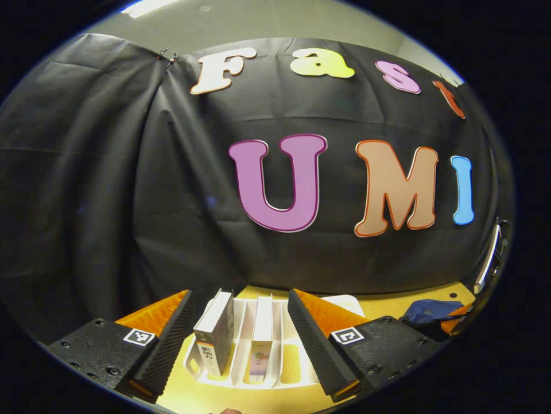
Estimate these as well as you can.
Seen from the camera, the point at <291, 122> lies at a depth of 0.501 m.
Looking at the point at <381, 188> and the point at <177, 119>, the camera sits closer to the point at <381, 188>.
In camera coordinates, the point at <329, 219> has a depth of 0.509 m.
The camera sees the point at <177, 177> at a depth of 0.573 m.
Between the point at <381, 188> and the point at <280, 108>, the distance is 0.398 m.
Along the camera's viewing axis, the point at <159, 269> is 0.530 m out.
